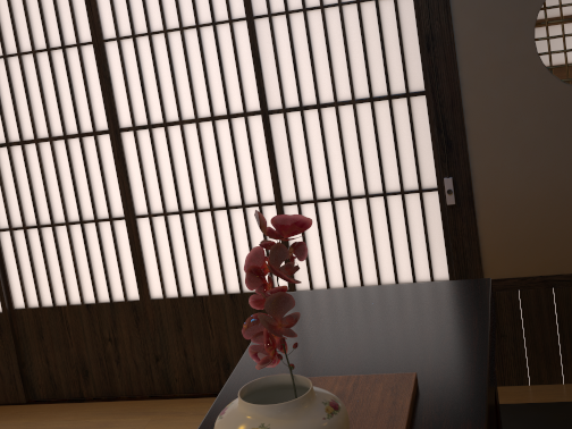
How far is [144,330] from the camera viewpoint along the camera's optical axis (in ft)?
14.4

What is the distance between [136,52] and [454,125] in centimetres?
131

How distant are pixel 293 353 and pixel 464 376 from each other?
0.37 metres

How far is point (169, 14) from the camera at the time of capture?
608 centimetres

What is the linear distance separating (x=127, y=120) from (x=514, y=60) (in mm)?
3144

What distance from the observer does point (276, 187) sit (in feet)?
13.4

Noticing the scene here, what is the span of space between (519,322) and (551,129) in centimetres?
76

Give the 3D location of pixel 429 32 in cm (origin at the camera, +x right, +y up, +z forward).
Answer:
(53, 68, 378)

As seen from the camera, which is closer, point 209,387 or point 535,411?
point 535,411

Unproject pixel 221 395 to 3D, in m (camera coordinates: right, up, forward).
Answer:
(-0.12, -0.34, 1.89)

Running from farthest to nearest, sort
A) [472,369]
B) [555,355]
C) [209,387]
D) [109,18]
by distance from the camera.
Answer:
1. [109,18]
2. [209,387]
3. [555,355]
4. [472,369]

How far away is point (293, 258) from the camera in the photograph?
61.2 inches

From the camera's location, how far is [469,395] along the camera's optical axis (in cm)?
175

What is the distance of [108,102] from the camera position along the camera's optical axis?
13.7ft

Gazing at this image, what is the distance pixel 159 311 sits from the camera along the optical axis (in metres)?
4.36

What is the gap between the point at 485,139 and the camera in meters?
3.85

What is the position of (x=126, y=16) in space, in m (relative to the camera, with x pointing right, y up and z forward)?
(-0.99, 1.24, 6.18)

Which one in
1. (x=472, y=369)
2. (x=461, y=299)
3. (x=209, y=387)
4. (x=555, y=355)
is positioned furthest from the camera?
(x=209, y=387)

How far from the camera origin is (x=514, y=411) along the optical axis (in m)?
3.85

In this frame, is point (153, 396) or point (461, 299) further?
point (153, 396)

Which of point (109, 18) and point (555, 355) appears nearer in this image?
point (555, 355)

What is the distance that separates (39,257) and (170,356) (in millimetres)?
2594

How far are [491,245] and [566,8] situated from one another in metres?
10.8
